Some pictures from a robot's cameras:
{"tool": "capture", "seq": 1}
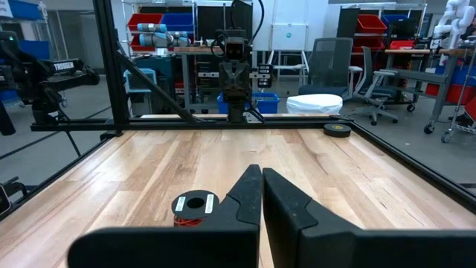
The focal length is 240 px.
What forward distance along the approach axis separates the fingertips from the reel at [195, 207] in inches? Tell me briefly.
Looks like 7.6 inches.
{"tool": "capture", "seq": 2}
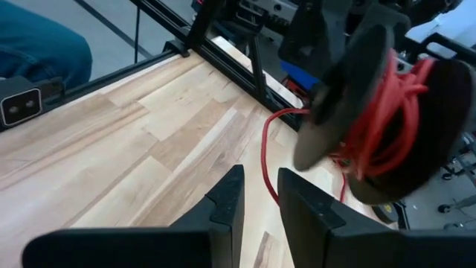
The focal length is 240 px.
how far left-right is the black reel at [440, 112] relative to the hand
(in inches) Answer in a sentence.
It comes to 2.2 inches to the right.
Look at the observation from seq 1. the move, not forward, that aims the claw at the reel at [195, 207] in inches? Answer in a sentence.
Adjust 2.9 inches to the left and 6.5 inches down.
